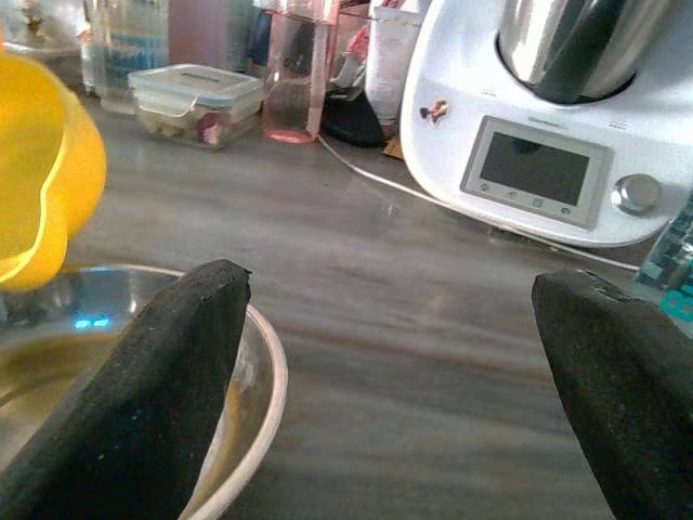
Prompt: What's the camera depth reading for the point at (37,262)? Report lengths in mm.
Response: 171 mm

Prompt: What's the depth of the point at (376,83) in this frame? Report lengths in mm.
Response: 590 mm

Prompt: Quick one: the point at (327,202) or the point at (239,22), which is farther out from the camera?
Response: the point at (239,22)

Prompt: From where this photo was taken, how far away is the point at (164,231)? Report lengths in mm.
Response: 306 mm

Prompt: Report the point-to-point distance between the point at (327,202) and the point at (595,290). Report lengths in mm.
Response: 333 mm

